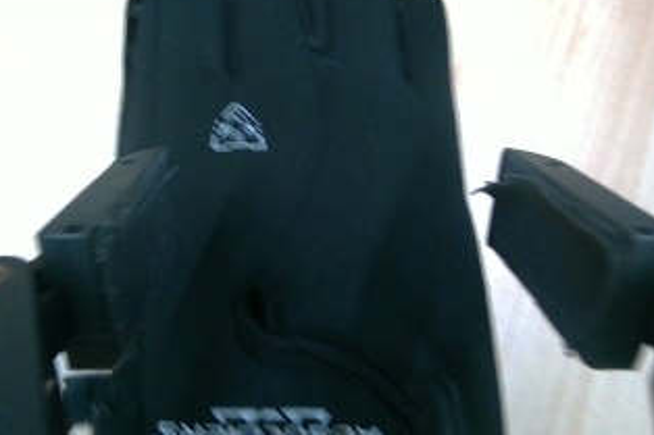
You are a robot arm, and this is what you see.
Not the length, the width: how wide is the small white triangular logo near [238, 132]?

1.5 centimetres

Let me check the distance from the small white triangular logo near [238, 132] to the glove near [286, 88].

2.2 centimetres

